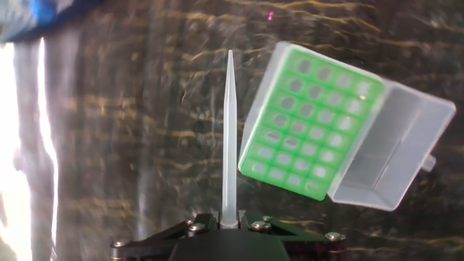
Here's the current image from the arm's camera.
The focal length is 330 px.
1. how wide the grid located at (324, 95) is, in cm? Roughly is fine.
Approx. 8 centimetres.
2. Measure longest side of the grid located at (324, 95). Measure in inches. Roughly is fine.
Approx. 5 inches.
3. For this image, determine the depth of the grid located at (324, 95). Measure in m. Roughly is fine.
Approx. 0.28 metres.
